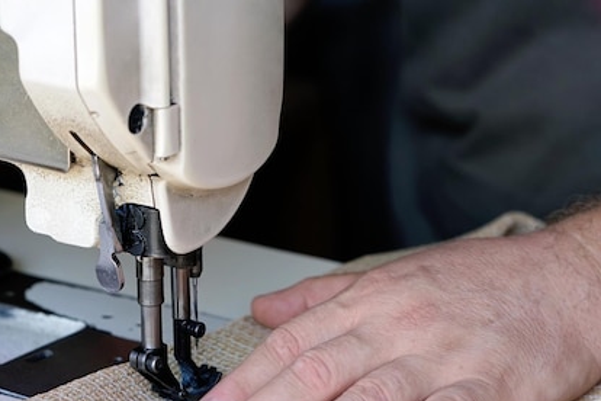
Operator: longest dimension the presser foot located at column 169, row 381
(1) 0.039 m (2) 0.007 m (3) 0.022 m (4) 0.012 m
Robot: (1)
